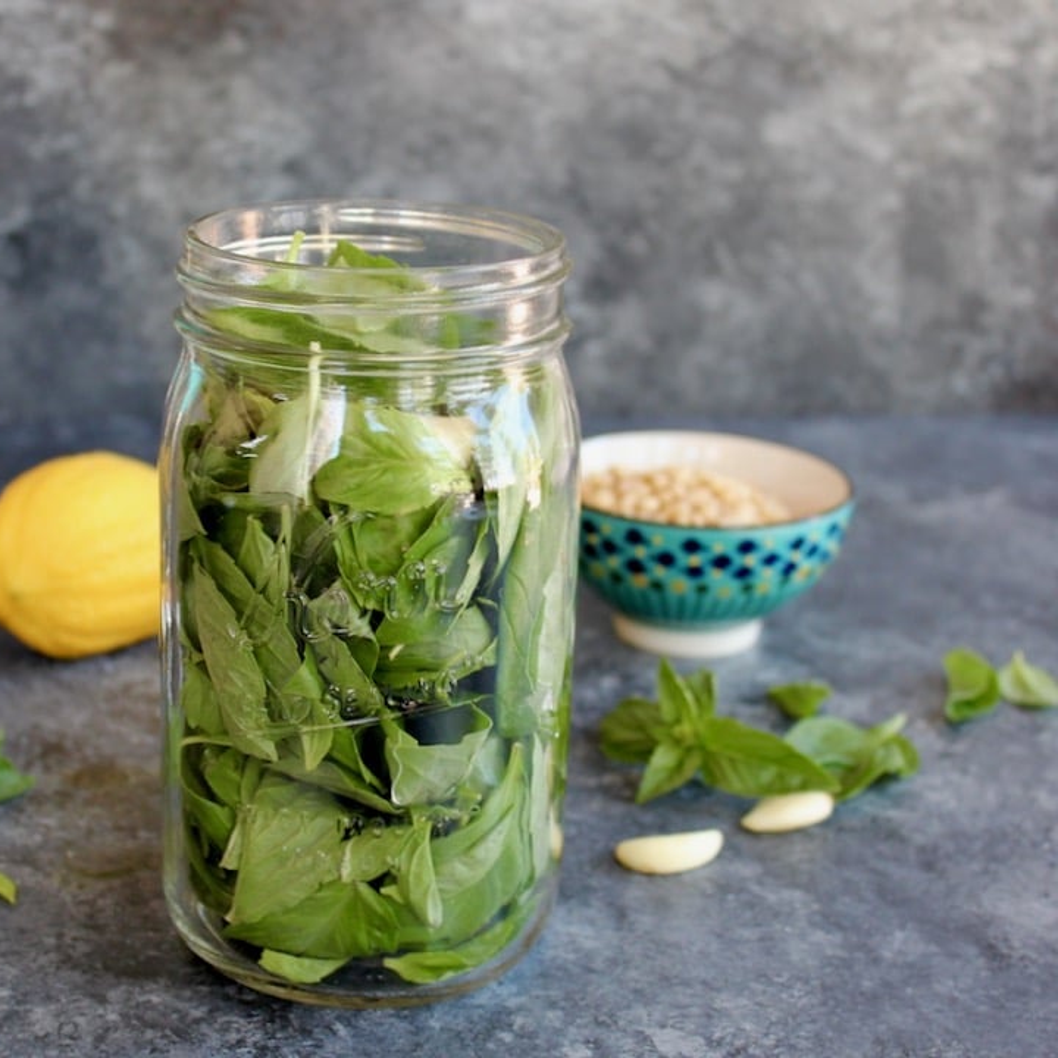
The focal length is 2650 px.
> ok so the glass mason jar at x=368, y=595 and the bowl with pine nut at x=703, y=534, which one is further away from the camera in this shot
the bowl with pine nut
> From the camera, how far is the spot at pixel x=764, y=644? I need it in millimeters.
around 808 mm
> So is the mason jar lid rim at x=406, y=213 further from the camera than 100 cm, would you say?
no
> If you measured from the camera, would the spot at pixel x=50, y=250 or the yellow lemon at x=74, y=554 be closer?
the yellow lemon at x=74, y=554
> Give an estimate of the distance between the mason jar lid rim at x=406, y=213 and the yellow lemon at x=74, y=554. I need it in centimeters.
around 16.8 cm
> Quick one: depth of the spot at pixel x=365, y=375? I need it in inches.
around 23.1 in
